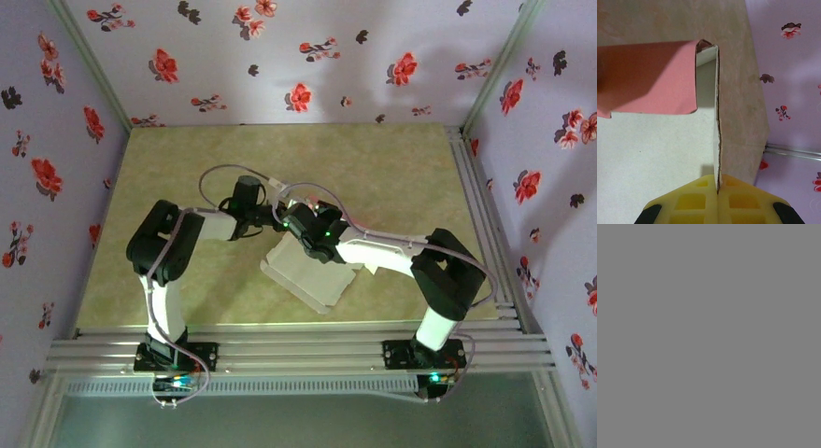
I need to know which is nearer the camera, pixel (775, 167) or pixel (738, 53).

Pixel (738, 53).

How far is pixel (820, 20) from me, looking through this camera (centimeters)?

About 38.1 centimeters.

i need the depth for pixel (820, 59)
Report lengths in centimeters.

About 43.2 centimeters.

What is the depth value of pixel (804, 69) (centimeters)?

About 46.6 centimeters.

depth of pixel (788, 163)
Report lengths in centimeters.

About 66.6 centimeters.

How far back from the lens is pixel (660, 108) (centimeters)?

About 8.1 centimeters.

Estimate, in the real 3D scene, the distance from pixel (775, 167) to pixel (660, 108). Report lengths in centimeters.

About 68.1 centimeters.

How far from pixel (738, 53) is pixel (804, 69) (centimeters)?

About 19.6 centimeters.

